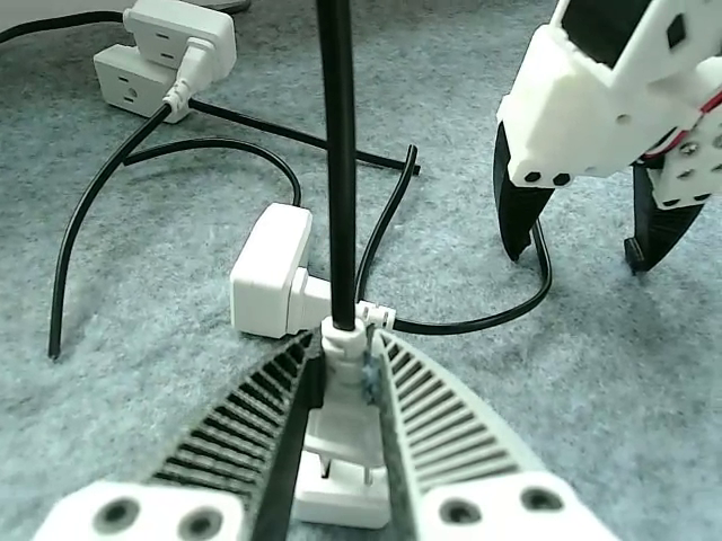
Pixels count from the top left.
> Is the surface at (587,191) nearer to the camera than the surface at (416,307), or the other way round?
the surface at (416,307)
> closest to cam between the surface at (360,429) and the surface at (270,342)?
the surface at (360,429)
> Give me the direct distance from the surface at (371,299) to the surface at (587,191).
142 millimeters
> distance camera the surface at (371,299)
207 millimeters
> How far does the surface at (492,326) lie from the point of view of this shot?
193 millimeters
